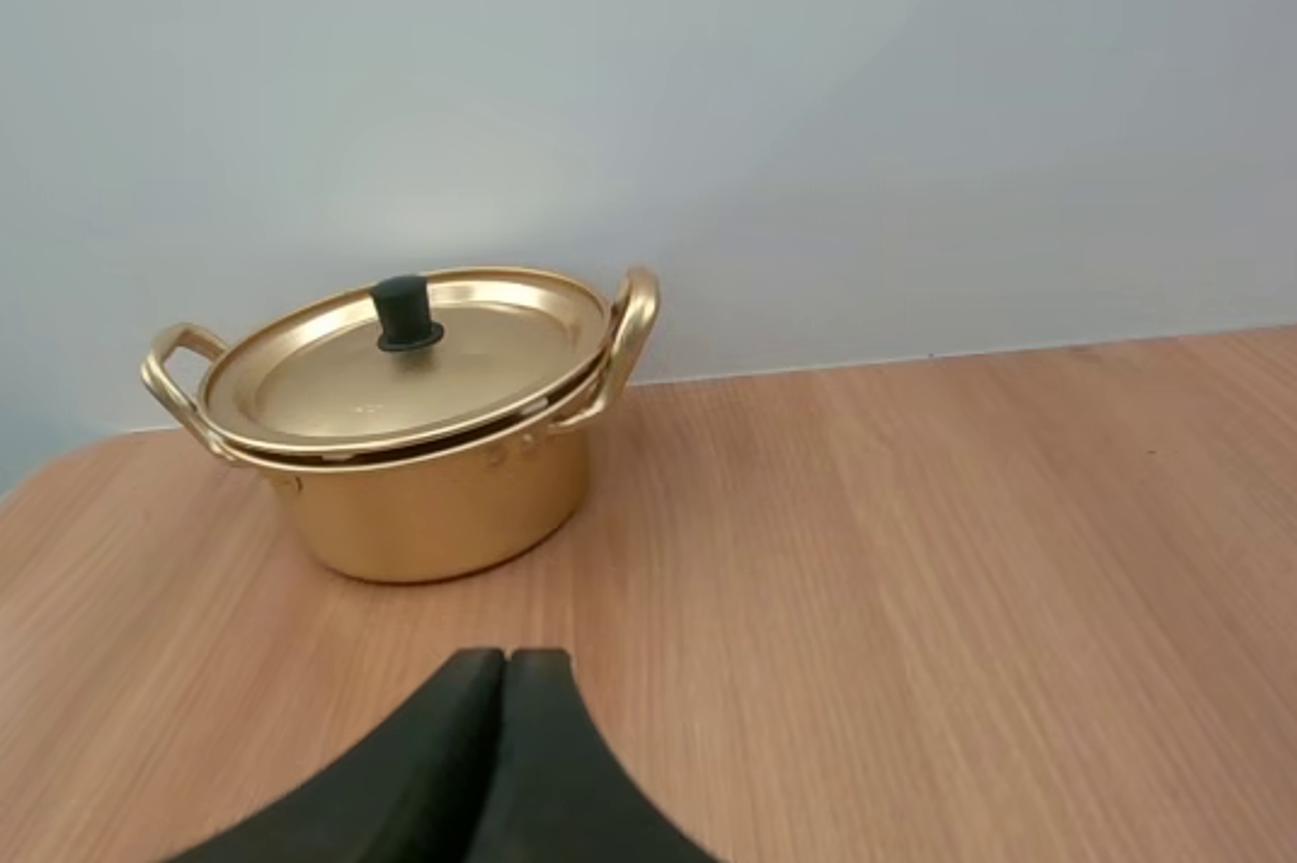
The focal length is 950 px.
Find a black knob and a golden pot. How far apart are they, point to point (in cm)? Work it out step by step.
Black knob: pixel (406, 311), depth ~ 36.1 cm
Golden pot: pixel (425, 447), depth ~ 32.5 cm
Offset in the image plane ~ 5.4 cm
Depth offset = 36.1 - 32.5 = 3.6 cm
Straight-line distance = sqrt(offset in the image plane**2 + depth offset**2) = sqrt(5.4**2 + 3.6**2) = 6.5 cm
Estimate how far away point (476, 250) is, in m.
0.46
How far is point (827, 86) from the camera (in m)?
0.41
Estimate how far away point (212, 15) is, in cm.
40.7
